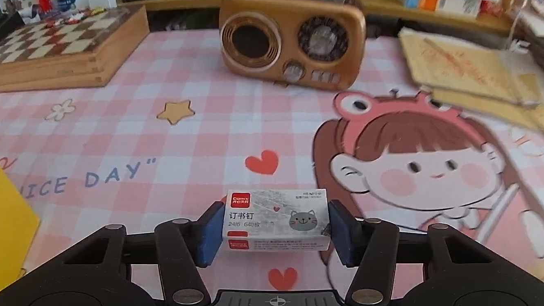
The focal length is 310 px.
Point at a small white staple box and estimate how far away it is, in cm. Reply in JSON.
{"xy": [276, 219], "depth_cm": 13.8}
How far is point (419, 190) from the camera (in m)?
0.207
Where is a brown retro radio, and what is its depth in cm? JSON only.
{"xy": [293, 43], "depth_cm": 26.6}
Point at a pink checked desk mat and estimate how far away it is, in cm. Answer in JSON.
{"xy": [123, 137], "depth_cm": 24.0}
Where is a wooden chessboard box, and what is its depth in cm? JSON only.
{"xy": [53, 47], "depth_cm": 28.1}
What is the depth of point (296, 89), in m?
0.294
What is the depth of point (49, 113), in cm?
26.3
